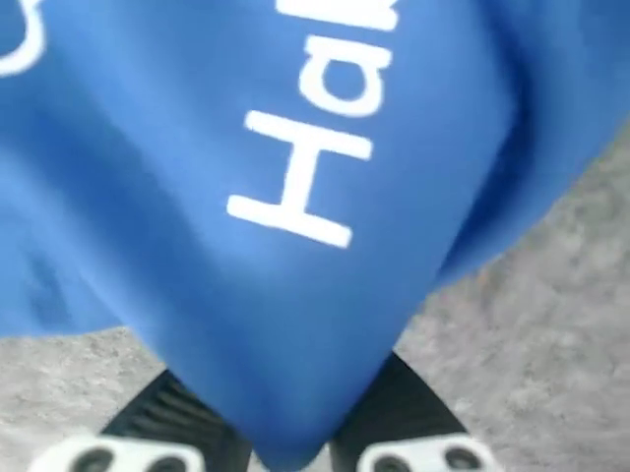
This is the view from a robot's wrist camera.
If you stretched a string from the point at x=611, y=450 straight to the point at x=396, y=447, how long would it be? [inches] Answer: 4.7 inches
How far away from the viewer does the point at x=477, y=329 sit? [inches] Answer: 5.0 inches
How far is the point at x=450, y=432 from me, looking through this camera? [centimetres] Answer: 8.1 centimetres
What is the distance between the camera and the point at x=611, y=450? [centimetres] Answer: 15.1 centimetres
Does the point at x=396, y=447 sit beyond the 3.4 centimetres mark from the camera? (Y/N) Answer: Y
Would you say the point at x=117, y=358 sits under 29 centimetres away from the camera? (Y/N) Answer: Y
